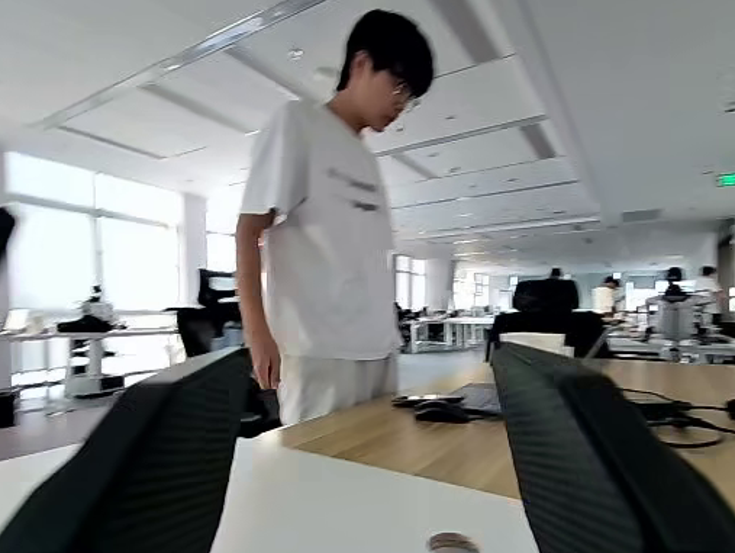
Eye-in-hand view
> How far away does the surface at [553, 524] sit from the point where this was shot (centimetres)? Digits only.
7.0
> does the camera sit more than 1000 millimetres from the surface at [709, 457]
nope
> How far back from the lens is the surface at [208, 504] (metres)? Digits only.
0.079
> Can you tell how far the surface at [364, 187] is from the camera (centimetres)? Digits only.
102.2
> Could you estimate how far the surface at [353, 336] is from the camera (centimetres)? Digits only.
96.4
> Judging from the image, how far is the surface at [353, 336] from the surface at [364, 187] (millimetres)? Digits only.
339
